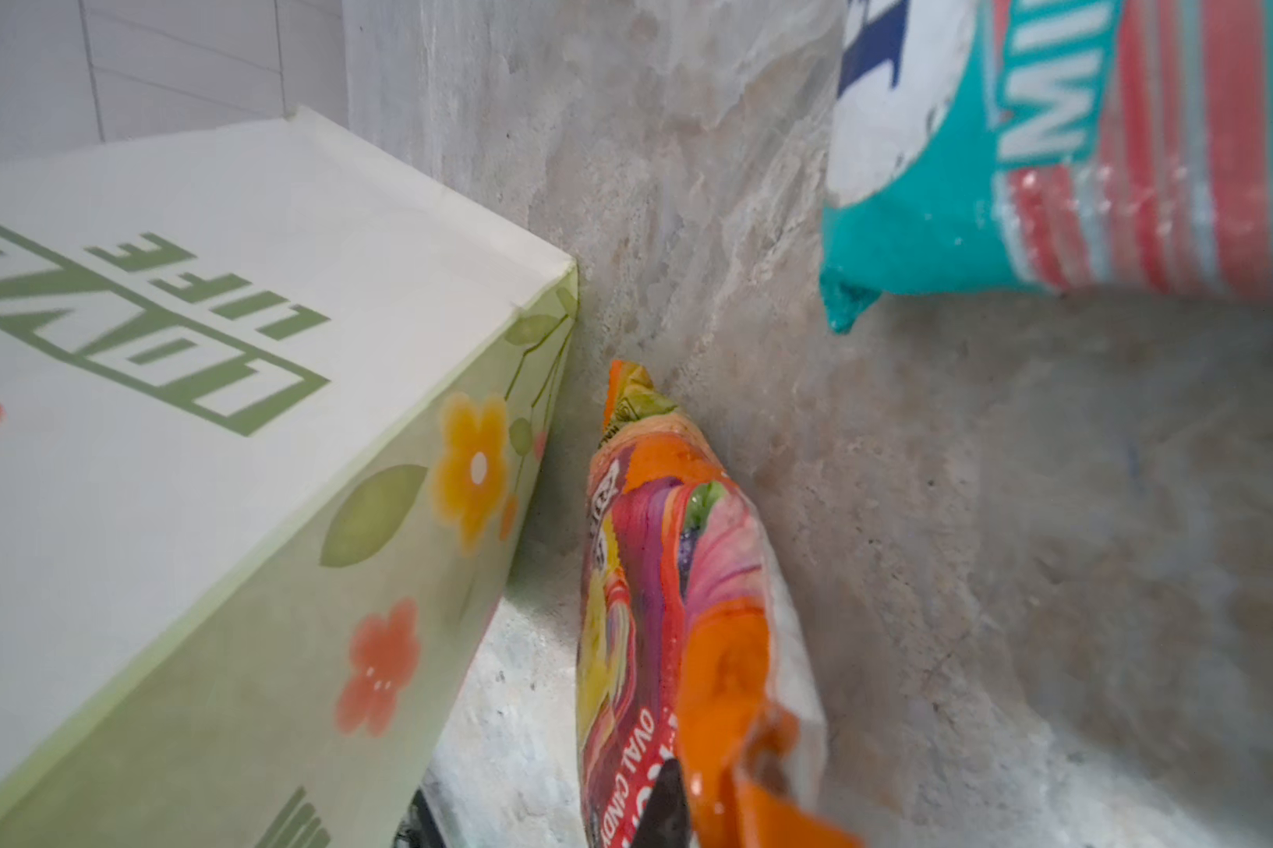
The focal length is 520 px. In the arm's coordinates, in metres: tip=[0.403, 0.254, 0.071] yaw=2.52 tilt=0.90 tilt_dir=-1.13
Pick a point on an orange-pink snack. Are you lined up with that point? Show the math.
Orange-pink snack: pixel (664, 589)
Where the gripper would land if lowered vertically: (863, 692)
Offset right in the image ≈ -0.020 m
Offset up in the image ≈ 0.029 m
Image right, in the arm's axes = (cos(yaw), sin(yaw)) = (cos(2.52), sin(2.52)) = (-0.813, 0.582)
Image up, in the arm's axes = (-sin(yaw), cos(yaw)) = (-0.582, -0.813)
Move = offset right * image right + offset up * image up = -0.020 * (-0.813, 0.582) + 0.029 * (-0.582, -0.813) = (-0.001, -0.035) m
New position = tip + move = (0.403, 0.254) + (-0.001, -0.035) = (0.402, 0.219) m
Distance to move = sqrt((-0.001)^2 + (-0.035)^2) = 0.035 m
Lined up (within 0.02 m)? 0.035 >= 0.02, so no
